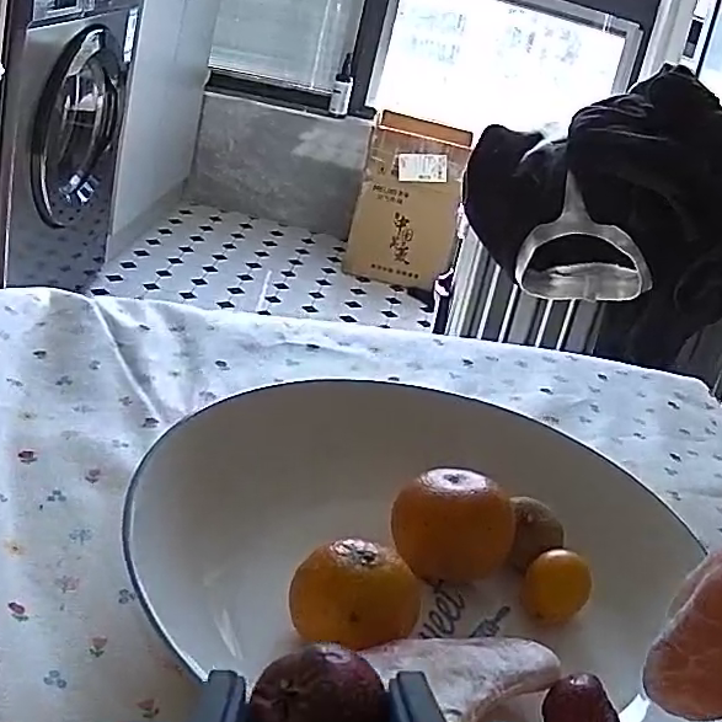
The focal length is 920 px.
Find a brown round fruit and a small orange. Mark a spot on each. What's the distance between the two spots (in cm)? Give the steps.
Brown round fruit: at (320, 701), depth ≈ 13.8 cm
Small orange: at (354, 597), depth ≈ 27.1 cm
Gap across the image ≈ 1.0 cm
Depth gap = 27.1 − 13.8 = 13.3 cm
Distance = √(gap across the image² + depth gap²) = √(1.0² + 13.3²) = 13.3 cm
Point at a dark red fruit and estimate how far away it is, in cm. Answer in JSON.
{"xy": [579, 712], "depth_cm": 26.1}
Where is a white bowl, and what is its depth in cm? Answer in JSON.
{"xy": [266, 474], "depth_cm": 33.1}
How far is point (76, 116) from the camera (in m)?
1.739
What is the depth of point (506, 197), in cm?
117.6
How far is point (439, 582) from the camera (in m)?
0.328
